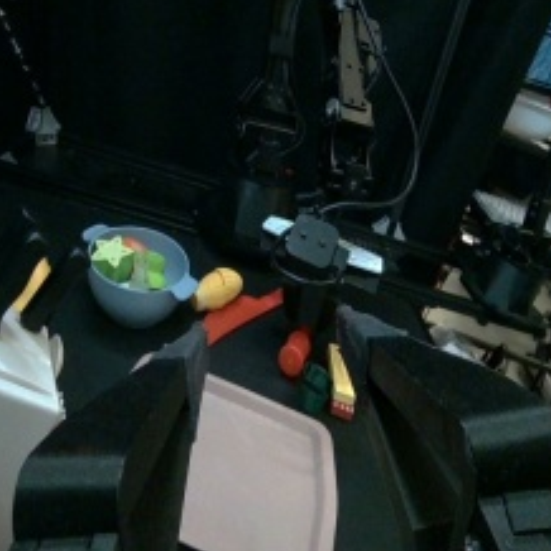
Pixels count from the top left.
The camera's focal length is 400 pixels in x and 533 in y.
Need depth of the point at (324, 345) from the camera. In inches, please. Roughly 22.8 in.
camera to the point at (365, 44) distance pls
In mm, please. 613 mm, roughly.
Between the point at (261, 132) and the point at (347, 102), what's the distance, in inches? About 8.0 in.
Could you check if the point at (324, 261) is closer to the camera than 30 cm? No.
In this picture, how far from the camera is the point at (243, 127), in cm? The depth is 73.0 cm.
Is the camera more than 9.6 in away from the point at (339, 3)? Yes.
